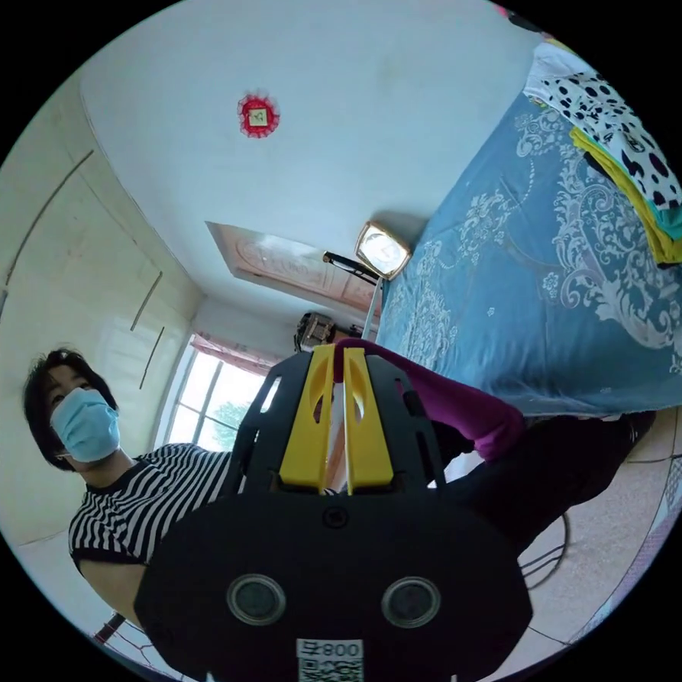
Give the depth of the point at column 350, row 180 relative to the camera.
The point at column 350, row 180 sits about 43.3 in away.

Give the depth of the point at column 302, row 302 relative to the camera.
The point at column 302, row 302 sits about 120.0 in away.

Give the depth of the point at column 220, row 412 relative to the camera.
The point at column 220, row 412 sits about 145.0 in away.

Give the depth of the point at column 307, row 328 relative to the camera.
The point at column 307, row 328 sits about 122.1 in away.

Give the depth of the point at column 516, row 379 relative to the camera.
The point at column 516, row 379 sits about 13.5 in away.

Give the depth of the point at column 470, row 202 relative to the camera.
The point at column 470, row 202 sits about 27.7 in away.

